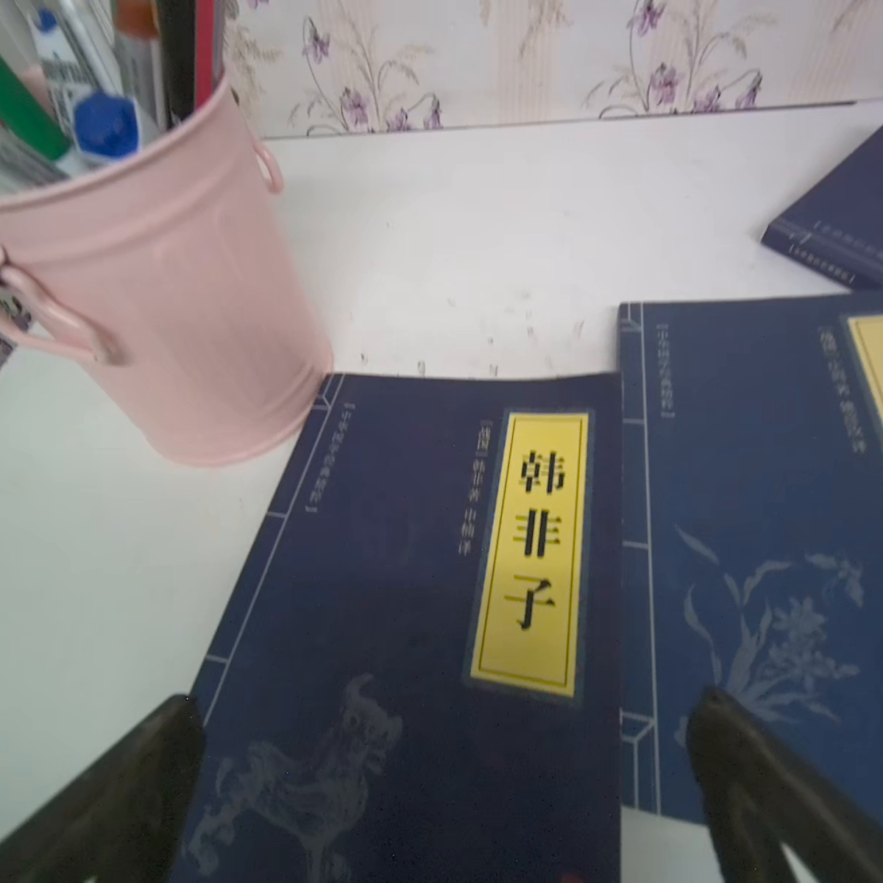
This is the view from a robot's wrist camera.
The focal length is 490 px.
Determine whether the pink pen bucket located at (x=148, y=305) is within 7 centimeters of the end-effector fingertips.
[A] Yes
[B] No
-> B
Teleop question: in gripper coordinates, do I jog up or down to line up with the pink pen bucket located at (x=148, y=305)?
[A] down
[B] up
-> B
